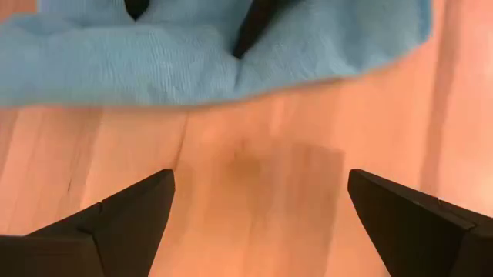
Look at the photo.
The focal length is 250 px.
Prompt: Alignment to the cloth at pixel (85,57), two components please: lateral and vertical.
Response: Left 9.1cm, then up 5.1cm

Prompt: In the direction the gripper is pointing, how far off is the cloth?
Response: 3.3cm

